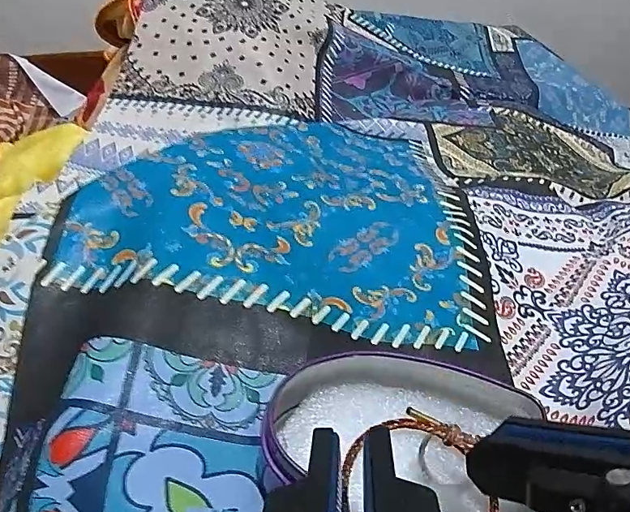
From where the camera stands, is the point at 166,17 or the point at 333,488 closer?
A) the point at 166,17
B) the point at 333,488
B
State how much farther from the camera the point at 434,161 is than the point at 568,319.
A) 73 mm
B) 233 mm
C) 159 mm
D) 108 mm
C
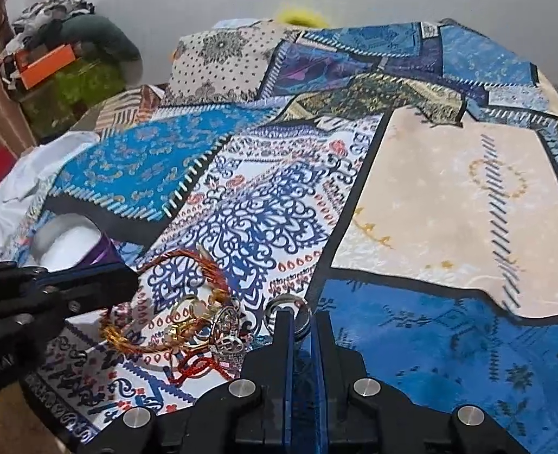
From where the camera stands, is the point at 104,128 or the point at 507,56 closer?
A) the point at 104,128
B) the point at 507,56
B
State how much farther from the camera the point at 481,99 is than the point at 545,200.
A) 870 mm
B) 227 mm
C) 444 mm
B
